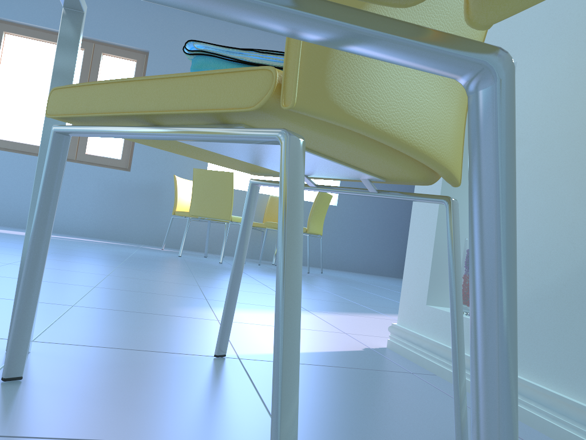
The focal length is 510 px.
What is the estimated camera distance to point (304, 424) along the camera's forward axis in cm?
64

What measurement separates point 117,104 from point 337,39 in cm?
41

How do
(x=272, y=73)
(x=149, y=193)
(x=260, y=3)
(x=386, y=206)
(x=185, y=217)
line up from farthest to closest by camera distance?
1. (x=386, y=206)
2. (x=149, y=193)
3. (x=185, y=217)
4. (x=272, y=73)
5. (x=260, y=3)

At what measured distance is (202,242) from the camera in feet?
17.5

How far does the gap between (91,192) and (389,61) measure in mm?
5261

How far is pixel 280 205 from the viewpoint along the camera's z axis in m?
0.40

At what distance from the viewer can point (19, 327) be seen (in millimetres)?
639

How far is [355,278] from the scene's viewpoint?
4514 millimetres

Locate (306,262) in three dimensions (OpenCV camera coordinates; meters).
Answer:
(0.15, 0.46, 5.59)

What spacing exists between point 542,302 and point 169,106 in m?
0.64

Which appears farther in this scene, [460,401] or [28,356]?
[28,356]

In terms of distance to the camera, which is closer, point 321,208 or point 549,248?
point 549,248

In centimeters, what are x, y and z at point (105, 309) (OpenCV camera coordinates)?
(-46, 22, 124)

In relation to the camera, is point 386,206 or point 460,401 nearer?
point 460,401

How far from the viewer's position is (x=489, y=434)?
0.70ft

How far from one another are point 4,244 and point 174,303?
175cm

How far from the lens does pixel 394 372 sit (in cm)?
101

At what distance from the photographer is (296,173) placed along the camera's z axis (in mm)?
405

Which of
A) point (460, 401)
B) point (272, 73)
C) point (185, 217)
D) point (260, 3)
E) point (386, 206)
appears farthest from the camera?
point (386, 206)

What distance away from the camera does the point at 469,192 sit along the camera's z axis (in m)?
0.22

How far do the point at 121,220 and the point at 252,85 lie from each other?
196 inches

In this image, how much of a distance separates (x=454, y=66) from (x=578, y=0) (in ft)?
2.58

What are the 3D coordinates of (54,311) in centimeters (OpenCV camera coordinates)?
(-53, 20, 112)
